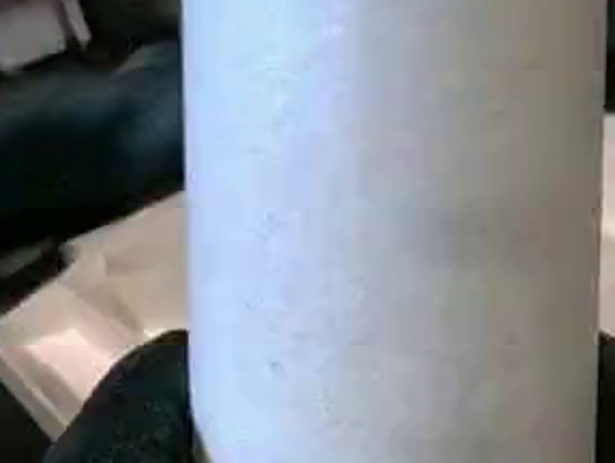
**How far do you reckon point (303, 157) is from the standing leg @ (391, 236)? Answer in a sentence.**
It comes to 1.0 cm.

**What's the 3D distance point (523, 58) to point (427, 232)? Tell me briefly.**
About 1.7 cm apart.

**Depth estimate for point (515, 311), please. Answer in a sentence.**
The depth is 7.3 cm.

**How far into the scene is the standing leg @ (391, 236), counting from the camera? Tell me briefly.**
Around 7.1 cm.

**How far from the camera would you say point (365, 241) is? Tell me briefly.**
7.1 cm or so.

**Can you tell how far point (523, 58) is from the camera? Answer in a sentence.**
It's 7.3 cm away.

